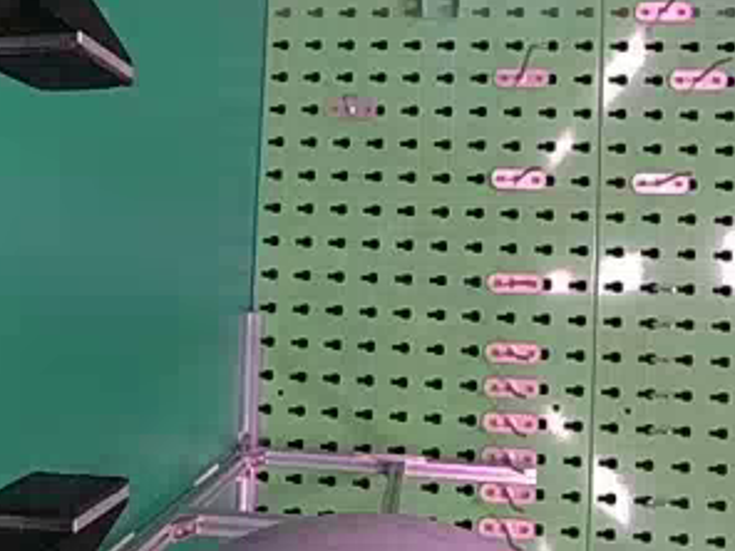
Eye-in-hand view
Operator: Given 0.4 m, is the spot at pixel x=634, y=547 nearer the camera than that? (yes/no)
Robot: No.
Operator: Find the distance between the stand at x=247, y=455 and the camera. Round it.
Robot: 0.75 m.
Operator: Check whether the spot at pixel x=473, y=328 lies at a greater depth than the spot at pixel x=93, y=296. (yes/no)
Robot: Yes.
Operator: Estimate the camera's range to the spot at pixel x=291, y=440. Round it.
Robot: 0.79 m.
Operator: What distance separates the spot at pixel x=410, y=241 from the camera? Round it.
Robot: 0.81 m.
